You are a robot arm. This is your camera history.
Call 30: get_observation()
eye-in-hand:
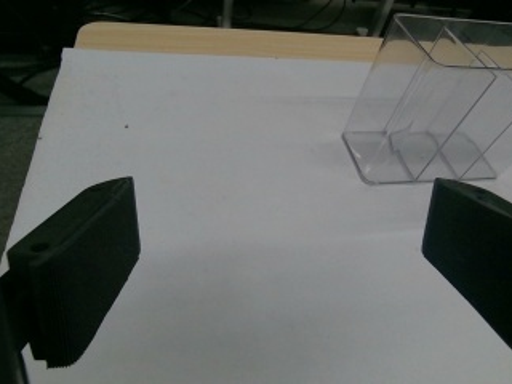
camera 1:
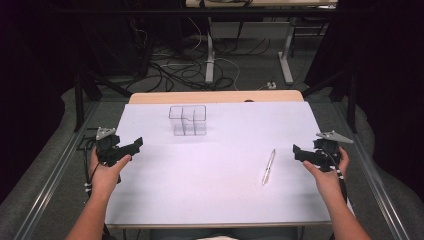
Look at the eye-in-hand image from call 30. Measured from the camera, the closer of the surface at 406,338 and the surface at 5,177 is the surface at 406,338.
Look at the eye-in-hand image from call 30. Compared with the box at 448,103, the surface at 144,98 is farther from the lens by 6.9 cm.
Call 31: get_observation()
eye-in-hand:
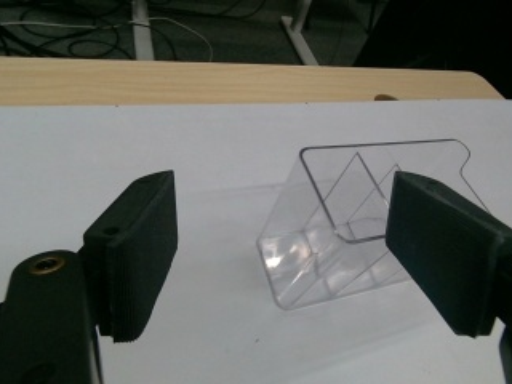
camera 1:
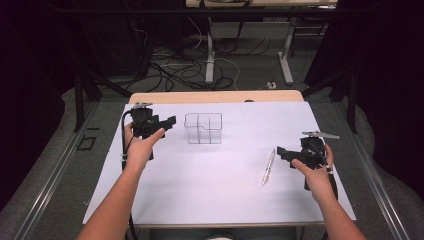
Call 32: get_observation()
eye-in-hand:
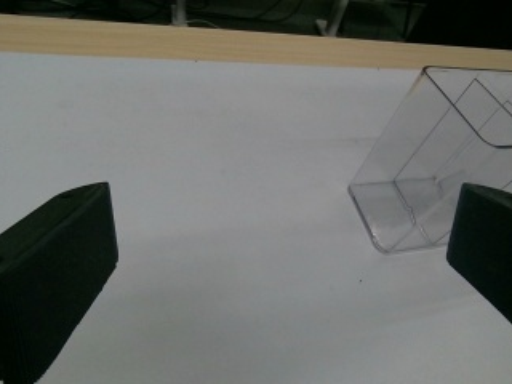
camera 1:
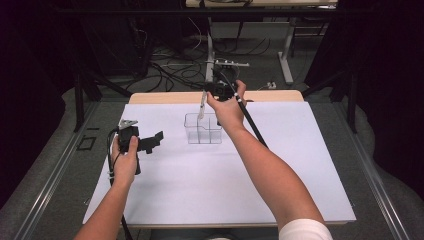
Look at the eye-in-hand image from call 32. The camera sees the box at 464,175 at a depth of 16.6 cm.
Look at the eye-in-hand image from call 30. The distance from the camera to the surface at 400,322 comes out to 19.8 cm.
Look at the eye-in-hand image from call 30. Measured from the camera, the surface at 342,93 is 33.7 cm away.
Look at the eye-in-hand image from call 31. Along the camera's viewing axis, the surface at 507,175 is 40.1 cm out.
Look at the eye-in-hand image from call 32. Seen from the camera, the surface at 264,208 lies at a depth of 23.3 cm.
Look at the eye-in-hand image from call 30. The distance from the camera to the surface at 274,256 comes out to 21.5 cm.
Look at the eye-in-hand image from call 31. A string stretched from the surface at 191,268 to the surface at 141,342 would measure 5.7 cm.
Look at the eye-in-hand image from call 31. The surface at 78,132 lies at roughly 29.3 cm from the camera.
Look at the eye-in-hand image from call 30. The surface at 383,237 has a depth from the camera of 23.4 cm.
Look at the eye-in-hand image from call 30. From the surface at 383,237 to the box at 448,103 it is 9.7 cm.
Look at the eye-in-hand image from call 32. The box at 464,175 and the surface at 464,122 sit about 2.5 cm from each other.
